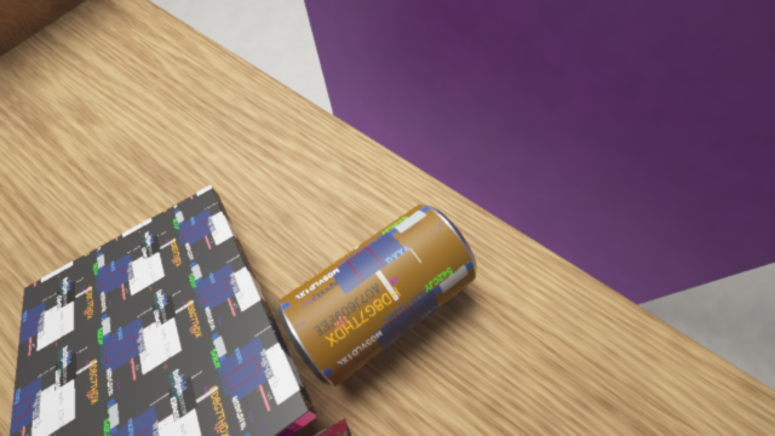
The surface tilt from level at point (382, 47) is 90 deg.
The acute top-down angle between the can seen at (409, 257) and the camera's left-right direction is 36 deg.
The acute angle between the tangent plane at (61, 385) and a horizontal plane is 17 deg.
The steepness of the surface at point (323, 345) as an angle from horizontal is 25 deg.
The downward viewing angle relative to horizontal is 66 deg.
